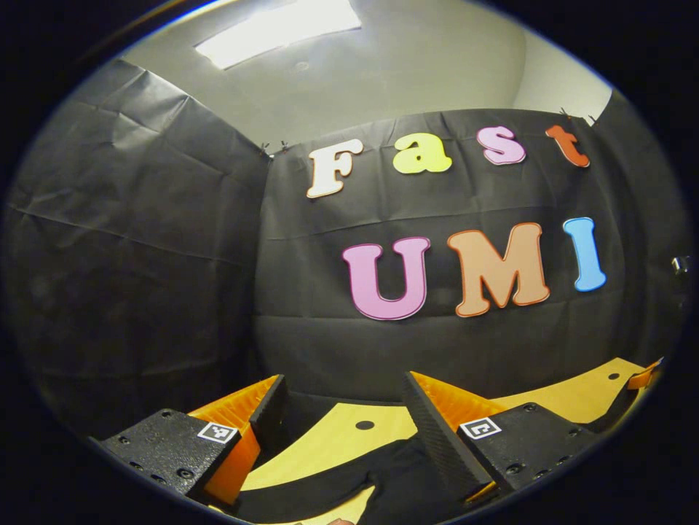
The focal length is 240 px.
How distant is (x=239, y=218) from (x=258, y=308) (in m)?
0.45

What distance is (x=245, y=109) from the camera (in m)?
1.70

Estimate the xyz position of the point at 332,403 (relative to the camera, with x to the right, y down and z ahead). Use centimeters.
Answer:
(-5.9, 59.2, 70.5)

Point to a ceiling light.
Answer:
(278,29)

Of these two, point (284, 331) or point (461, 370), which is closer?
point (461, 370)

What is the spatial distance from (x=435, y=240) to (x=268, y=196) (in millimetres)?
853

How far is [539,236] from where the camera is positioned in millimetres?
576

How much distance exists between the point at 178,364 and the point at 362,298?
64.6 centimetres

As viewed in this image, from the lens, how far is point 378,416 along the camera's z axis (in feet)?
1.77

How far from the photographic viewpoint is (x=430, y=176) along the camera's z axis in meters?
0.78

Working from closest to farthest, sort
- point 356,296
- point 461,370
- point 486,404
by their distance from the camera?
point 486,404
point 461,370
point 356,296

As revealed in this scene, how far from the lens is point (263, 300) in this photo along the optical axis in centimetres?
92.5

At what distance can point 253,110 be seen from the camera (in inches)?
68.21

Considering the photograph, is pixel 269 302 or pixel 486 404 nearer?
pixel 486 404

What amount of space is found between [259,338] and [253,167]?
92.7 centimetres

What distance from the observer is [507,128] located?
67.8cm

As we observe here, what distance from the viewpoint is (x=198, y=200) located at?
64.5cm

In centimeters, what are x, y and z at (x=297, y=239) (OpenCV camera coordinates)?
(-21.9, -11.0, 94.8)
